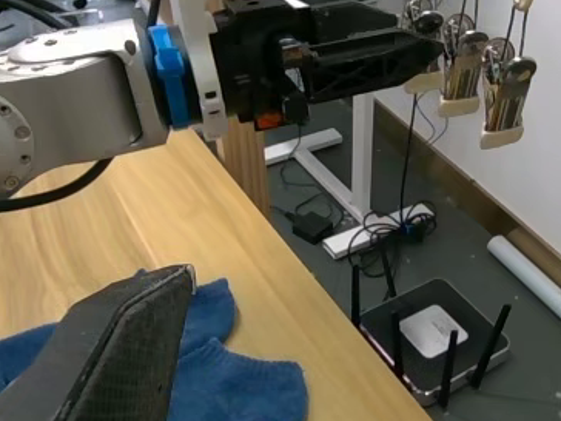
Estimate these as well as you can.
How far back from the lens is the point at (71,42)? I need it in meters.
0.289 m
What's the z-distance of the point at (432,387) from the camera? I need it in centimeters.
102.7 cm
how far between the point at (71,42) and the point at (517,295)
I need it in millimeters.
1148 mm
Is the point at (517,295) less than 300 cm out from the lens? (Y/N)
Y
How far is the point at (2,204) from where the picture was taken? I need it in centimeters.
28.3 cm
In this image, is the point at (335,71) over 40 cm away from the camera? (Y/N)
N
